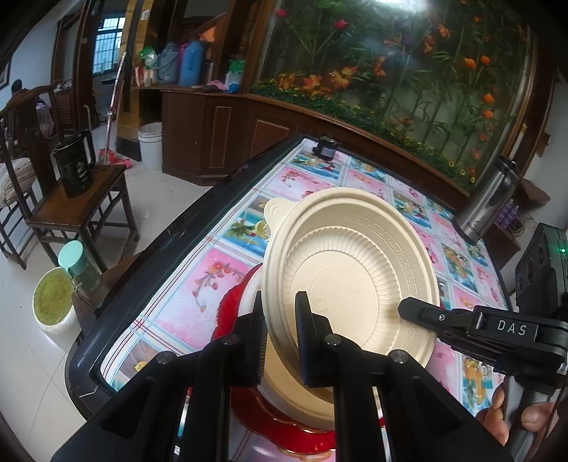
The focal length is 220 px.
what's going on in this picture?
a black gripper is holding a cream bowl over a table with a colorful floral covering, in a room with wooden furniture and a flowery panel at the back.
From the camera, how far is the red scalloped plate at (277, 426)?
11.5cm, roughly.
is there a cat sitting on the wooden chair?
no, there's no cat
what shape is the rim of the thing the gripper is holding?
its rim is round.
